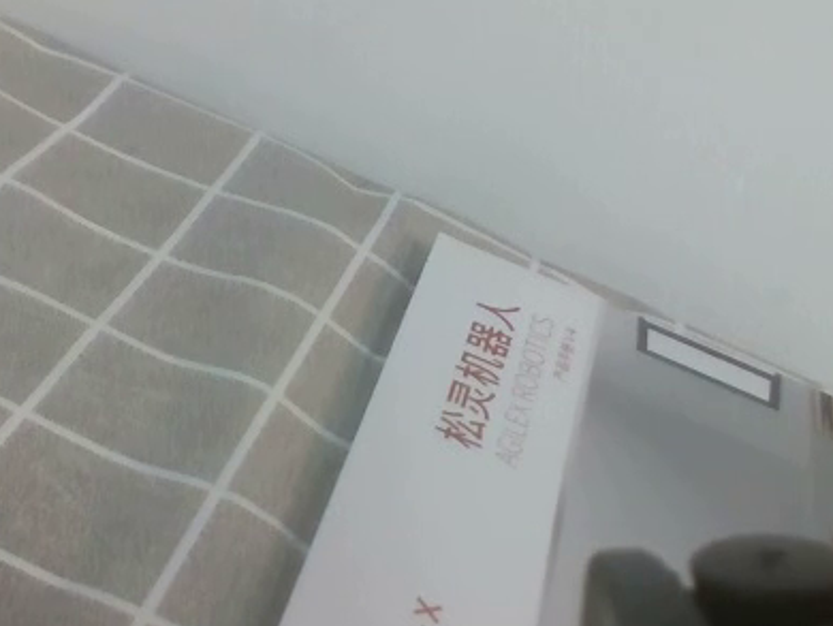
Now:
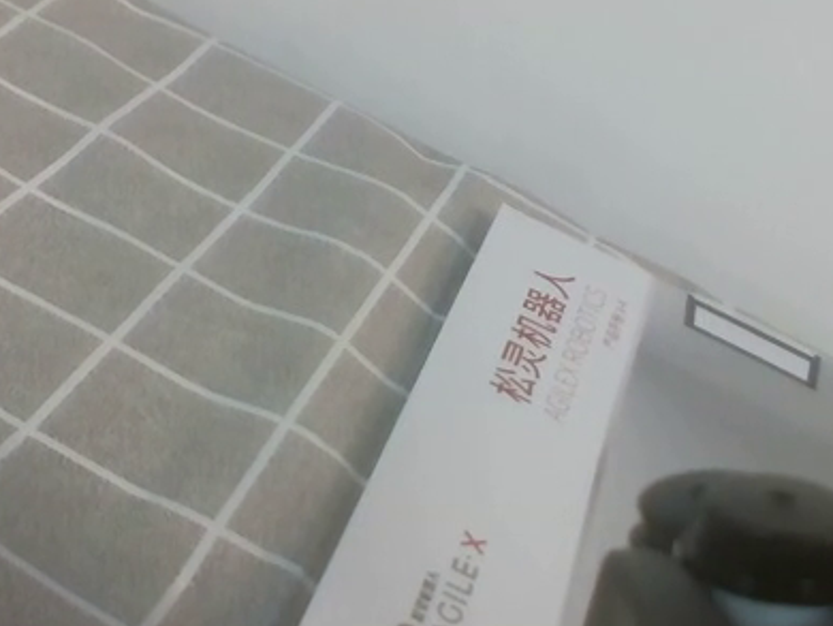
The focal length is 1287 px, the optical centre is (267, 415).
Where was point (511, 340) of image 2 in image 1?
[456, 380]
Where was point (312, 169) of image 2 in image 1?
[236, 208]
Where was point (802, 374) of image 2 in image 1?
[763, 395]
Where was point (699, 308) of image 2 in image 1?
[651, 331]
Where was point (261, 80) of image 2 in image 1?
[178, 115]
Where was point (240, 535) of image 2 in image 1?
[171, 621]
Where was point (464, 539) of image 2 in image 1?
[417, 607]
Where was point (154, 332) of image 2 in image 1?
[70, 398]
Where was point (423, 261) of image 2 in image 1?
[359, 299]
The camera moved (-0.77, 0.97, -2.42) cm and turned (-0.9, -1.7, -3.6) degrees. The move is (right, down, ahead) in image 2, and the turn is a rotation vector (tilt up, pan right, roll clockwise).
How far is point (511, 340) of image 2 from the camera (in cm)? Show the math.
Same point in image 1: (456, 380)
Lens distortion: small
Corrected for the turn = (456, 380) rotated by (0.9, 1.7, 3.6) degrees = (498, 373)
Parallax in y = 373 - 340 = 33 px
Pixels from centre = 373 - 415 = -42 px
Depth = (focal length * move down - pixels from centre * move ahead) / parallax = (1287 * 0.97 - (-42) * (-2.42)) / 33 = (1248.39 - 101.64) / 33 = 1146.75 / 33 = 34.8 cm
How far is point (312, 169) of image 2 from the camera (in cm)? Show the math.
Same point in image 1: (236, 208)
Lens distortion: small
Corrected for the turn = (236, 208) rotated by (0.9, 1.7, 3.6) degrees = (288, 187)
Parallax in x = 288 - 312 = -24 px
Pixels from centre = 288 - 267 = 21 px
Depth = (focal length * move right - pixels from centre * move ahead) / parallax = (1287 * (-0.77) - 21 * (-2.42)) / (-24) = (-990.99 - (-50.82)) / (-24) = -940.17 / (-24) = 39.2 cm
